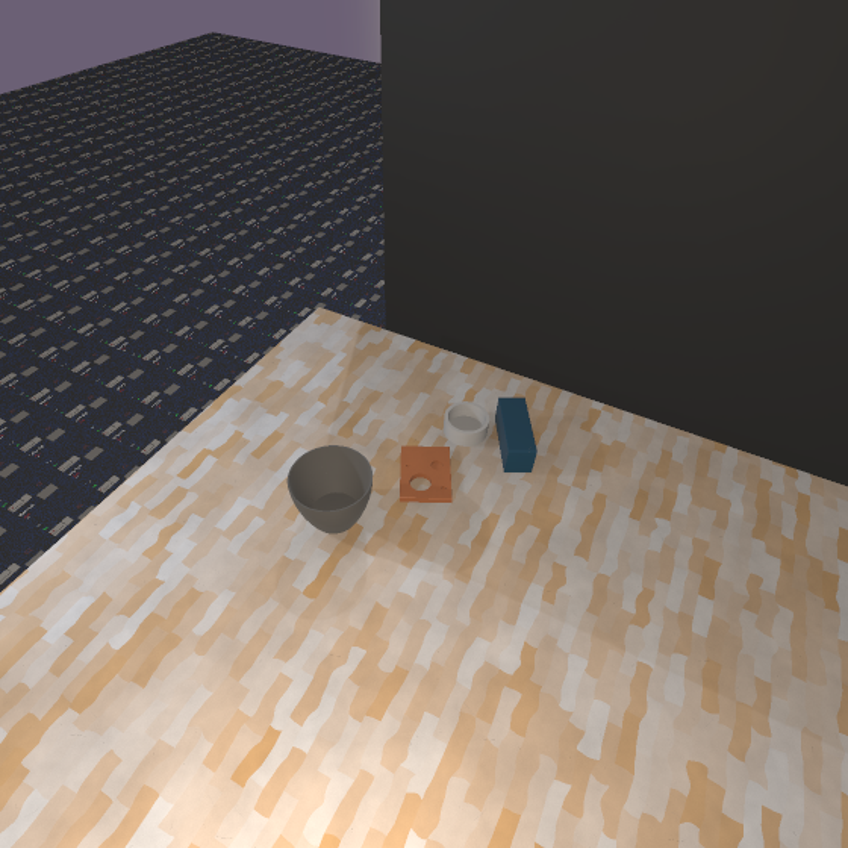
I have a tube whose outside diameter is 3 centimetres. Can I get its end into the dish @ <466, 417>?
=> Yes
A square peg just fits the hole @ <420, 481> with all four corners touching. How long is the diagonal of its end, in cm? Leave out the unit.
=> 3
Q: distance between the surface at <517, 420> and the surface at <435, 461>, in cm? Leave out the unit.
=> 12
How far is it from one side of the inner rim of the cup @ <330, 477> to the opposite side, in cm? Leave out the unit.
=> 9
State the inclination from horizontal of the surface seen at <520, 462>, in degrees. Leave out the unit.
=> 90
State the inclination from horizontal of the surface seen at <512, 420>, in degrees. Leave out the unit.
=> 1
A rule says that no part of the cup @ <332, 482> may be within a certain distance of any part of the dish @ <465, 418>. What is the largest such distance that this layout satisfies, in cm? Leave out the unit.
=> 15
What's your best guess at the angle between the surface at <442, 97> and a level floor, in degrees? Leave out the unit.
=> 90
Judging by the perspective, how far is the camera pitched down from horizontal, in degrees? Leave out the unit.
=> 46
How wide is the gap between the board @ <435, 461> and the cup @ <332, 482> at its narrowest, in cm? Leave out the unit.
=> 4
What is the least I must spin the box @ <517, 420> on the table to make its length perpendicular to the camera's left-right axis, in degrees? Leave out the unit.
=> 4
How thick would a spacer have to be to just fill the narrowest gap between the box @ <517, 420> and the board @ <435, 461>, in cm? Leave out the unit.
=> 7
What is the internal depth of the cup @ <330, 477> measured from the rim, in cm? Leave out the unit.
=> 7
